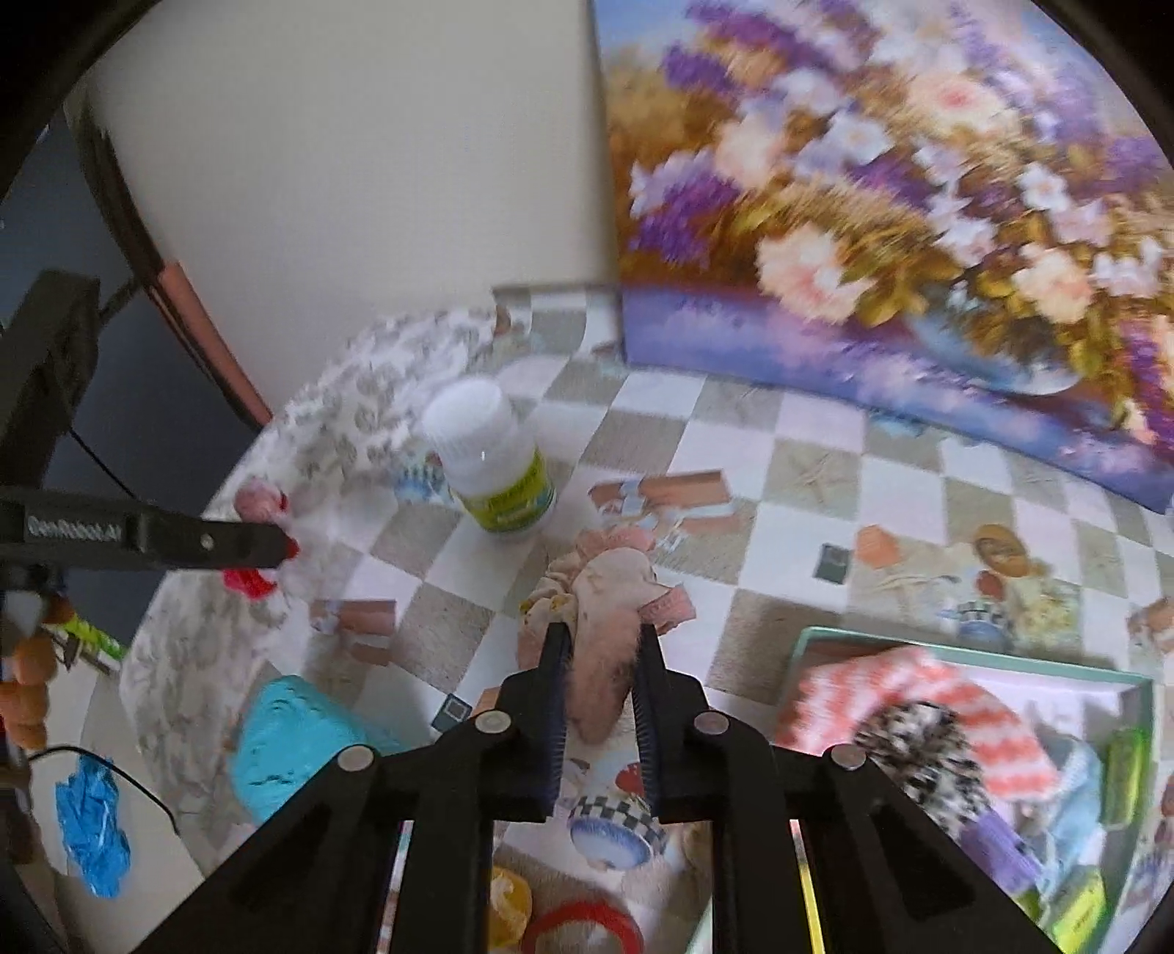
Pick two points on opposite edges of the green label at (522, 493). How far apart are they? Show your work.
Actual span ≈ 5.2 cm
Edges: (476, 519), (548, 479)
Span in pixels = √((548 - 476)² + (519 - 479)²) = 82 px
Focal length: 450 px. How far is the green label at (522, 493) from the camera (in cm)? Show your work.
Depth = focal length · actual span / span in pixels = 450 · 5.2 / 82 = 28.5 cm
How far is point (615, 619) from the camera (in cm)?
12.5
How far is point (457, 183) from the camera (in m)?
0.40
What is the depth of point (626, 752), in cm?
21.0
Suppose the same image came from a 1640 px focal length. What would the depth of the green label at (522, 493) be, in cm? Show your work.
Depth = focal length · actual span / span in pixels = 1640 · 5.2 / 82 = 104.0 cm
